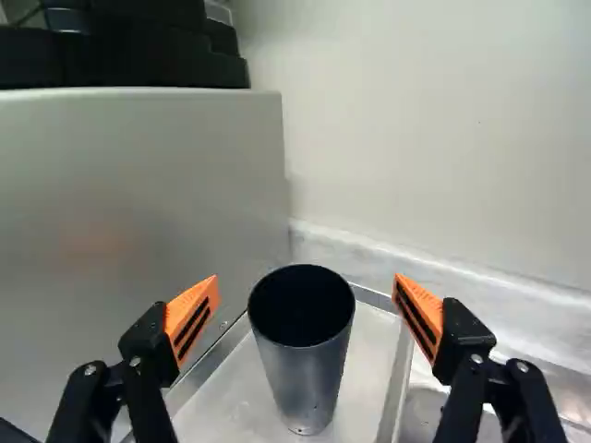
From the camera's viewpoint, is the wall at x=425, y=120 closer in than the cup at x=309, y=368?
No.

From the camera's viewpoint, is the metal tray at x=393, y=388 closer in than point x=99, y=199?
No.

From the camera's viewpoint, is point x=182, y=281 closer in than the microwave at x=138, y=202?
No.

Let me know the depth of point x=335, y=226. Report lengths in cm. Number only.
42.9

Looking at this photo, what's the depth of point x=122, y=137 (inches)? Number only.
6.1

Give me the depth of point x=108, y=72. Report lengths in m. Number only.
0.159

